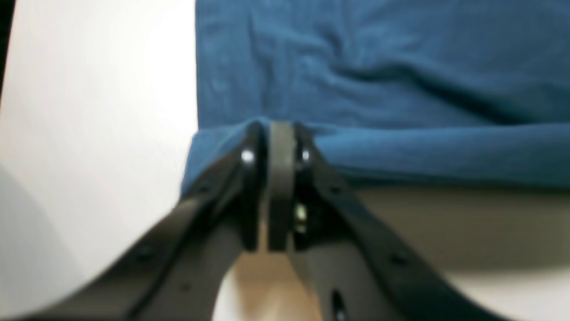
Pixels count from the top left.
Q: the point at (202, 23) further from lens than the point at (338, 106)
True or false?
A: true
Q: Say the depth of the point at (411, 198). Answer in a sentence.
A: The camera sees the point at (411, 198) at a depth of 20.4 cm.
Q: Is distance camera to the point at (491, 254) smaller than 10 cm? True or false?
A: false
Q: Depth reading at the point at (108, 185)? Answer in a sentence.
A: Measured from the camera, the point at (108, 185) is 24.8 cm away.
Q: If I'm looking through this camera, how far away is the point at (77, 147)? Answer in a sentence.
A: The range from the camera to the point at (77, 147) is 26.0 cm.
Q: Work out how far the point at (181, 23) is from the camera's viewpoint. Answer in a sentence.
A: The z-distance from the camera to the point at (181, 23) is 26.6 cm.
